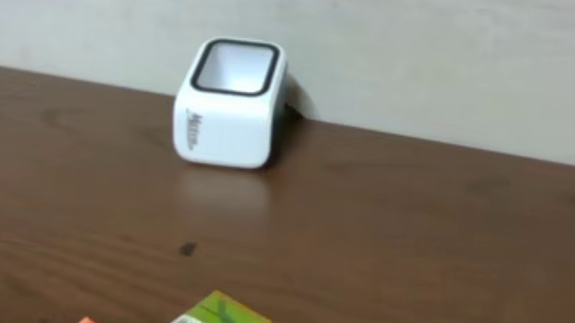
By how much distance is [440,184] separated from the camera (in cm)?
50.0

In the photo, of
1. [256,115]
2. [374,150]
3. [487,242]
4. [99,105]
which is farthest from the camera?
[99,105]

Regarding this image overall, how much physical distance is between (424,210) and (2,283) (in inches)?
12.03

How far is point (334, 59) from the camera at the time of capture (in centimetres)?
58.3

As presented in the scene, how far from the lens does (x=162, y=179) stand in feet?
1.63

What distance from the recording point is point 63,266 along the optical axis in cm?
38.9

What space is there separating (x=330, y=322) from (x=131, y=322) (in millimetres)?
119

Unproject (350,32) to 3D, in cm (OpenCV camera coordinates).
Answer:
(6.4, -12.7, 56.6)

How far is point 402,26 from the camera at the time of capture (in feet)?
1.79

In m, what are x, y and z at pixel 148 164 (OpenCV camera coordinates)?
(-0.120, 0.004, 0.521)

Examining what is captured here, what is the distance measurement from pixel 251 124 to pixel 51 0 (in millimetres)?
324

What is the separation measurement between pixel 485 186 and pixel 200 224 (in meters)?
0.26

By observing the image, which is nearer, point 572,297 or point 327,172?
point 572,297

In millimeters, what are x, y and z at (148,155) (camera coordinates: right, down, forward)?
(-124, -4, 538)

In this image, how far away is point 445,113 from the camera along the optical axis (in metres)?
0.56

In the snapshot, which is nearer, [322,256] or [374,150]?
[322,256]

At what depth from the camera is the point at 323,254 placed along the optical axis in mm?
403

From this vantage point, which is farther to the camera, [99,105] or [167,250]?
[99,105]

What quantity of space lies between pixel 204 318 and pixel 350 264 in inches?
6.12

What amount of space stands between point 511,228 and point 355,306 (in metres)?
0.17

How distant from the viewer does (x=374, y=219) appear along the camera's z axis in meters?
0.45

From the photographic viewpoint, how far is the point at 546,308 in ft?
1.15

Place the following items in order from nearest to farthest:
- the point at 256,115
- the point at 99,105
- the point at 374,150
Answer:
the point at 256,115
the point at 374,150
the point at 99,105
